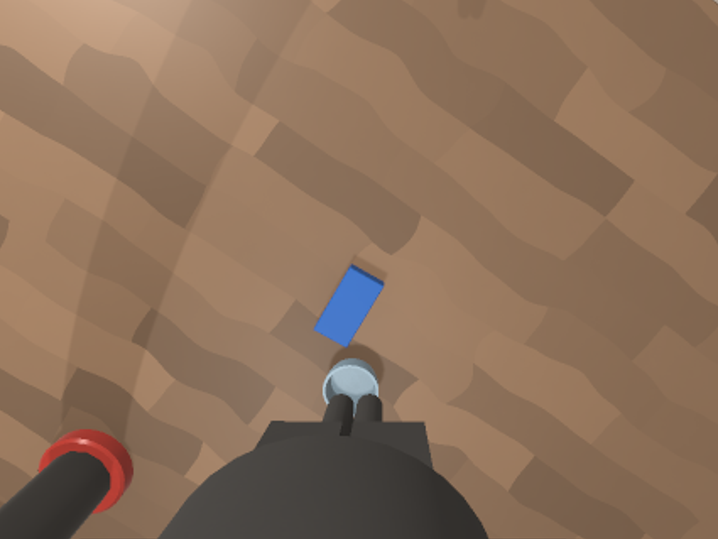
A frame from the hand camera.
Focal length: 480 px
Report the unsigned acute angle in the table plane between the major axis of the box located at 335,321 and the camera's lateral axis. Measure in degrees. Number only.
61
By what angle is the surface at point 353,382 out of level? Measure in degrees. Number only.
0
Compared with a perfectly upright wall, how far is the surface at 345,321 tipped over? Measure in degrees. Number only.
90
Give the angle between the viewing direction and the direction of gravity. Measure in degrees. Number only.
15
